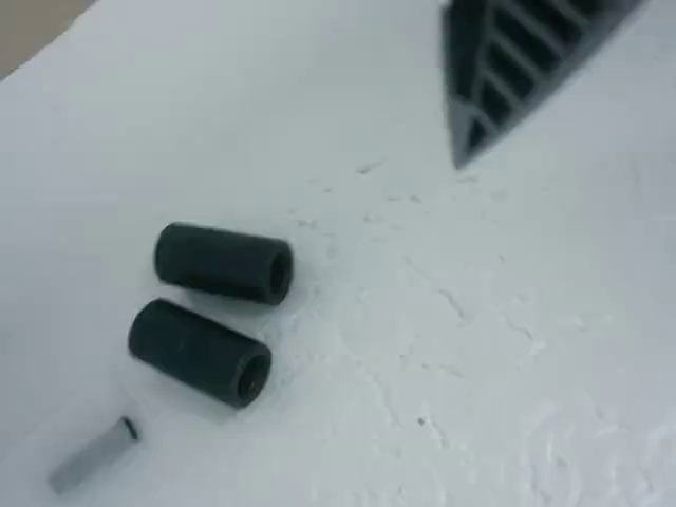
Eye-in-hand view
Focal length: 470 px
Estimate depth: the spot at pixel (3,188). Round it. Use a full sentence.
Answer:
Looking through the camera, the spot at pixel (3,188) is about 19 cm away.
